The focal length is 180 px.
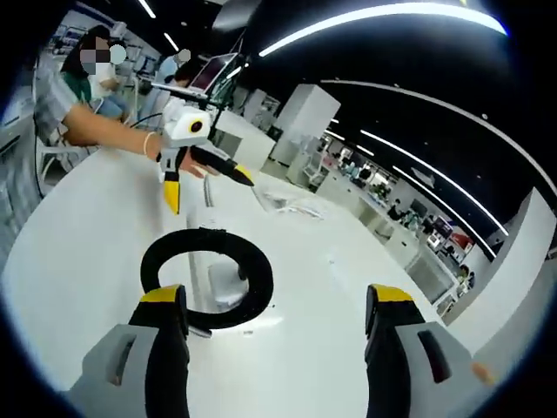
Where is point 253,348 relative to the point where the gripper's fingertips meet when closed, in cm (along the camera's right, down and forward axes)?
(-3.8, 10.6, 3.8)

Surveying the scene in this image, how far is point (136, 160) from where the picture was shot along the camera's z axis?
0.328 meters

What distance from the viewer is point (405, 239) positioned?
1778 mm

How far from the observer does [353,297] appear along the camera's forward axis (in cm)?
34.1

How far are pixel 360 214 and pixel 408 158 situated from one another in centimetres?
285.5

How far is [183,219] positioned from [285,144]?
4.442 meters

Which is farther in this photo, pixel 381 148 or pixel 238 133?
pixel 381 148

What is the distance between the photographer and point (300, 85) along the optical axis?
168.63 inches

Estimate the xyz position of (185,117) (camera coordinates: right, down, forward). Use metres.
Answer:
(-0.146, -0.145, 0.244)

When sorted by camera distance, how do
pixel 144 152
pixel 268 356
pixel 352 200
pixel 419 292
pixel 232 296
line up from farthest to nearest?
pixel 352 200
pixel 419 292
pixel 144 152
pixel 268 356
pixel 232 296

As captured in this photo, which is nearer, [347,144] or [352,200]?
[352,200]

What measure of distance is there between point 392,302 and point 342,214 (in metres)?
0.853

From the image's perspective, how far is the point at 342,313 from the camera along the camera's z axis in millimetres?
284

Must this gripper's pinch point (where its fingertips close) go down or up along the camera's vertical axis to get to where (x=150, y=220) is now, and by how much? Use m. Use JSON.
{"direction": "up", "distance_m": 0.036}

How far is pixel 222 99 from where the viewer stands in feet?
4.695

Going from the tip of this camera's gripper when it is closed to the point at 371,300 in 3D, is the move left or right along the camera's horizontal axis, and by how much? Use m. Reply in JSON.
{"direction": "right", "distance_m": 0.046}

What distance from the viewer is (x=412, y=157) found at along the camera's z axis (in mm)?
3649

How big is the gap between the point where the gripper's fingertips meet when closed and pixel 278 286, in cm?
16.5

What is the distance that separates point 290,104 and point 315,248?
4.980 meters

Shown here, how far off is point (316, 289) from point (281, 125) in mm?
4776

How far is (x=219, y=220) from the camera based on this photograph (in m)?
0.292

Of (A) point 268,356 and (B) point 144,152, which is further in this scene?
(B) point 144,152

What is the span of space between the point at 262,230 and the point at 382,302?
1.070 feet

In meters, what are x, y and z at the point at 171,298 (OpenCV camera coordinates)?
(-0.060, 0.051, 0.083)

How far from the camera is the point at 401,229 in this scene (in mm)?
2073

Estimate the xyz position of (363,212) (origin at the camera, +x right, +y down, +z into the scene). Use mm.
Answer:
(1338, 55, 2631)

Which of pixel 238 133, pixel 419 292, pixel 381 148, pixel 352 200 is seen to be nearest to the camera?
pixel 419 292
